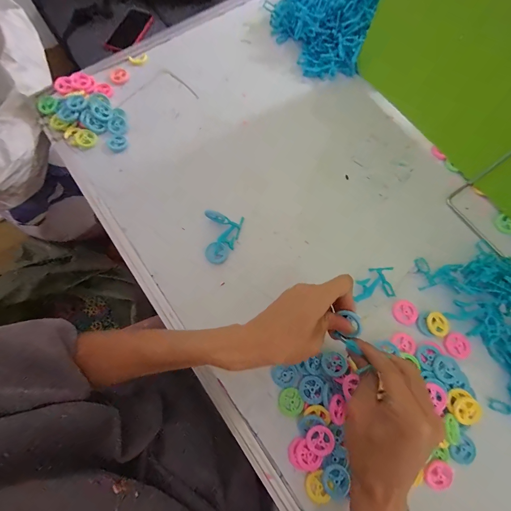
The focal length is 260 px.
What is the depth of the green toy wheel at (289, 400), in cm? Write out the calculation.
Opposite edges: (291, 387), (291, 417)
Real size ~ 3.5 cm
Size in pixels = 417 - 387 = 30 px
Depth = focal length * real size / size in pixels = 260 * 3.5 / 30 = 30.3 cm
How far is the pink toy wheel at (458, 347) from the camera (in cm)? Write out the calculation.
Opposite edges: (443, 345), (470, 345)
Real size ~ 3.4 cm
Size in pixels = 470 - 443 = 27 px
Depth = focal length * real size / size in pixels = 260 * 3.4 / 27 = 32.7 cm
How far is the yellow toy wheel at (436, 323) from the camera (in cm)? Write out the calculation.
Opposite edges: (438, 311), (438, 337)
Real size ~ 3.2 cm
Size in pixels = 337 - 311 = 26 px
Depth = focal length * real size / size in pixels = 260 * 3.2 / 26 = 32.0 cm
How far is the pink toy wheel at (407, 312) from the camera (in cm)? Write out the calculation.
Opposite edges: (392, 313), (418, 313)
Real size ~ 3.4 cm
Size in pixels = 418 - 392 = 26 px
Depth = focal length * real size / size in pixels = 260 * 3.4 / 26 = 34.0 cm
